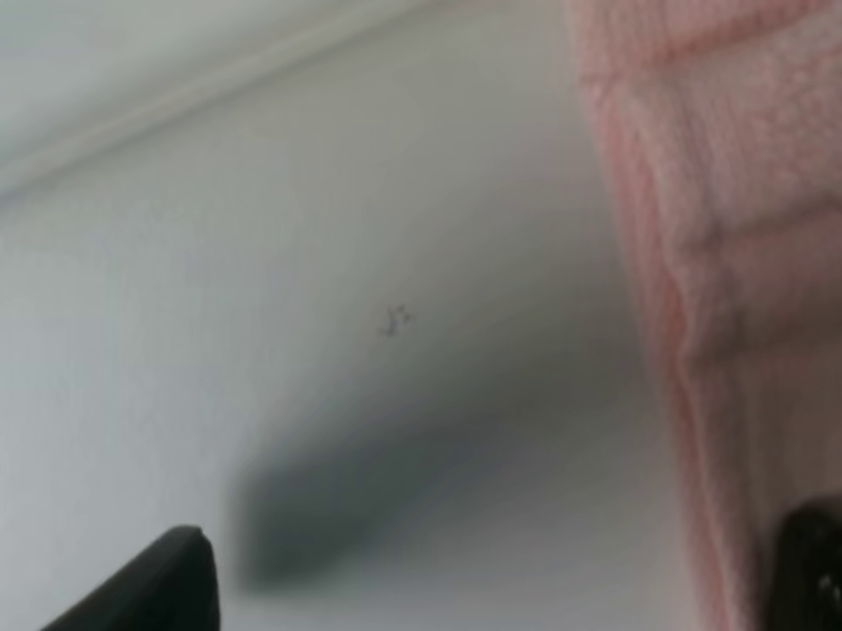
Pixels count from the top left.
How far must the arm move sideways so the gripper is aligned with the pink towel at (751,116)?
Right 3.2 cm

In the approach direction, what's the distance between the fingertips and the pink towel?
0.6 cm

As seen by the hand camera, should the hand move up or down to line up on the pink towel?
Up

